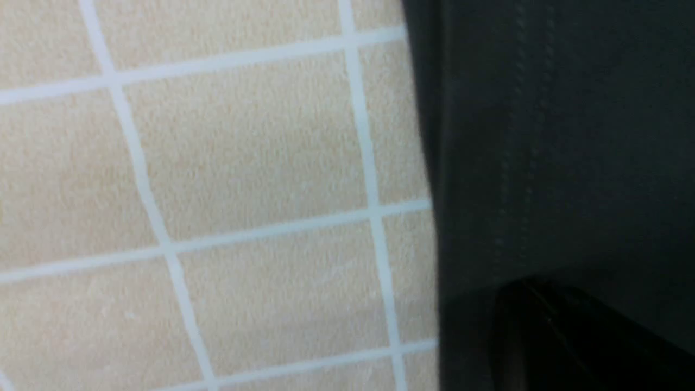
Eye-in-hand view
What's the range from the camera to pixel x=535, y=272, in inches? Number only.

4

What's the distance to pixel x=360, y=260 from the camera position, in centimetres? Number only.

12

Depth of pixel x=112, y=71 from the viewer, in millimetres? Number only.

96

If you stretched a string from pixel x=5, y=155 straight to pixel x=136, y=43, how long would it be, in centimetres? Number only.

4

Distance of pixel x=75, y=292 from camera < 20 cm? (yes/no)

yes

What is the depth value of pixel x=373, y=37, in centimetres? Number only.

10

